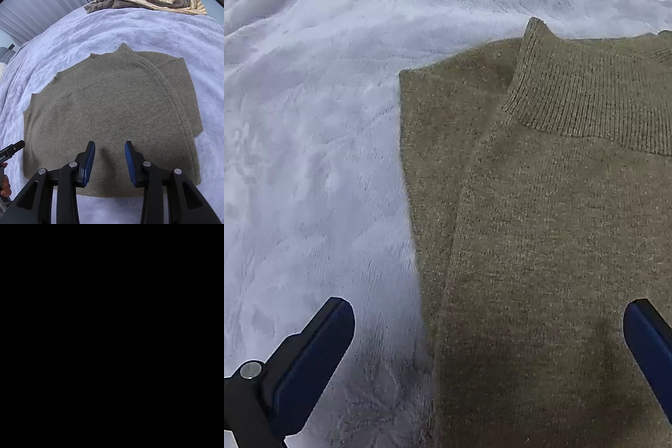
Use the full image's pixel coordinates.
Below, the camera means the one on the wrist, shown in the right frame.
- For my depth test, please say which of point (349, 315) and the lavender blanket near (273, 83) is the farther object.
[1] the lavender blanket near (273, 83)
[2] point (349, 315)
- [1] the lavender blanket near (273, 83)
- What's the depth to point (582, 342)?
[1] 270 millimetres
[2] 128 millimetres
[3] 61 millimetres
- [2] 128 millimetres
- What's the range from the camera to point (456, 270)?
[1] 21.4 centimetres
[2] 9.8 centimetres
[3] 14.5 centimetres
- [3] 14.5 centimetres
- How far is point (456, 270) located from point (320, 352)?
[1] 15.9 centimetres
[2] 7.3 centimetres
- [2] 7.3 centimetres
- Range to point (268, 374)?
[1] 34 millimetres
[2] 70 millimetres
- [2] 70 millimetres
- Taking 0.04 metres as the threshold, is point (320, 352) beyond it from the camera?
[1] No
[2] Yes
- [2] Yes
